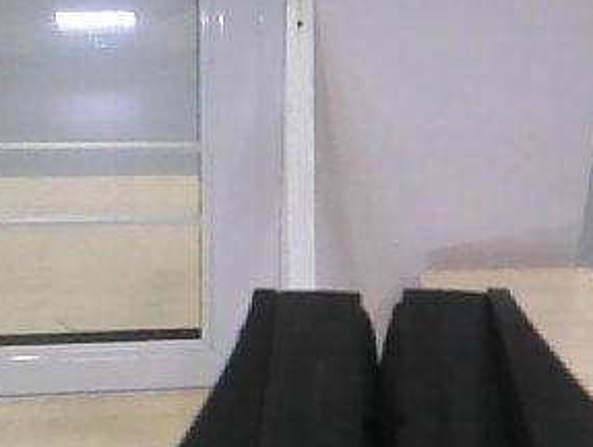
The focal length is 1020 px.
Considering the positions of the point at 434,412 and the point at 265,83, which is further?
the point at 265,83

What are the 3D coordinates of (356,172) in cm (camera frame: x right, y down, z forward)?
(7.8, -6.6, 134.0)

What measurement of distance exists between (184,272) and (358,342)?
1362mm

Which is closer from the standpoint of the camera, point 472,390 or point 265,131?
point 472,390

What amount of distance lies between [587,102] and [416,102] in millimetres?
231

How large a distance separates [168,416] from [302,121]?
19.77 inches

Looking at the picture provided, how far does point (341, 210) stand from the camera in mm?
1365

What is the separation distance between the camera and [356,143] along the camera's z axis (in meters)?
1.32

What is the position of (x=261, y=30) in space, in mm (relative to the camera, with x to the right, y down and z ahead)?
(-43, -233, 1227)

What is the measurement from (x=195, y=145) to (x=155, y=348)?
1.074ft

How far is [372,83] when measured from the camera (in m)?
1.28

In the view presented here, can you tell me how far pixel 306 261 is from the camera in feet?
3.85

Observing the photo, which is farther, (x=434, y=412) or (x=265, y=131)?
(x=265, y=131)

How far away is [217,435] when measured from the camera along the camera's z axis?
0.304 ft

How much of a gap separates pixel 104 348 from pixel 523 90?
0.68 meters

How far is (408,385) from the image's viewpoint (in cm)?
9.7

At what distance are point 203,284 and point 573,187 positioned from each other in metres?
0.52

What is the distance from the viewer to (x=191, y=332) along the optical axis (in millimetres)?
1492

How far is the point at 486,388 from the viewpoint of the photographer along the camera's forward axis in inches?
3.82

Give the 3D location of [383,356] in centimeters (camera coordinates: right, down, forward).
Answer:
(0.9, 1.3, 10.2)

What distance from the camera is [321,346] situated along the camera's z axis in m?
0.10
